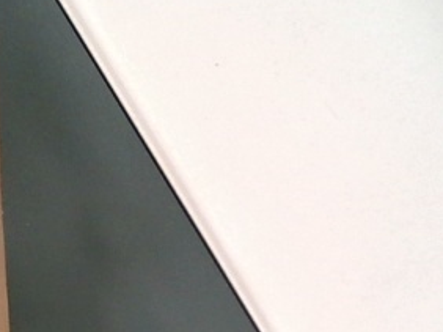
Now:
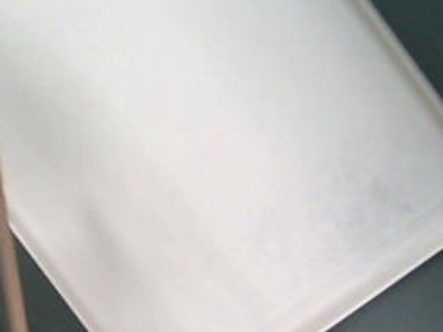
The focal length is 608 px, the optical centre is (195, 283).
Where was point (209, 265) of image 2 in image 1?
[405, 274]
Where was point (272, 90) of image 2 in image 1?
out of view
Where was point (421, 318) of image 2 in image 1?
out of view
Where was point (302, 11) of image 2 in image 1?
out of view
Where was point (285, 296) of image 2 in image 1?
out of view
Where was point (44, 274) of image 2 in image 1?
[217, 266]
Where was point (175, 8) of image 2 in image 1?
out of view
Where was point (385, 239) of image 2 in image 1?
out of view
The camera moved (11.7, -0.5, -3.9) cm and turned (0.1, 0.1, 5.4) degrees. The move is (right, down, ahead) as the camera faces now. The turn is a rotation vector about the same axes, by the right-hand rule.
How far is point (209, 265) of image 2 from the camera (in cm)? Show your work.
Match in image 1: (405, 274)
Lens distortion: small
Corrected for the turn = (405, 274) rotated by (-0.1, -0.1, -5.4) degrees = (402, 255)
Disparity in x = 402 - 209 = 193 px
Pixels from centre = 402 - 195 = 207 px
Depth = (focal length · move right - pixels from centre · move ahead) / disparity = (608 · 11.7 - 207 · (-3.9)) / 193 = (7113.6 - (-807.3)) / 193 = 7920.9 / 193 = 41.0 cm
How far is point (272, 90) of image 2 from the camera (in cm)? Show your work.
Match in image 1: out of view, so can't triangulate
Estimated depth ≈ 39.1 cm
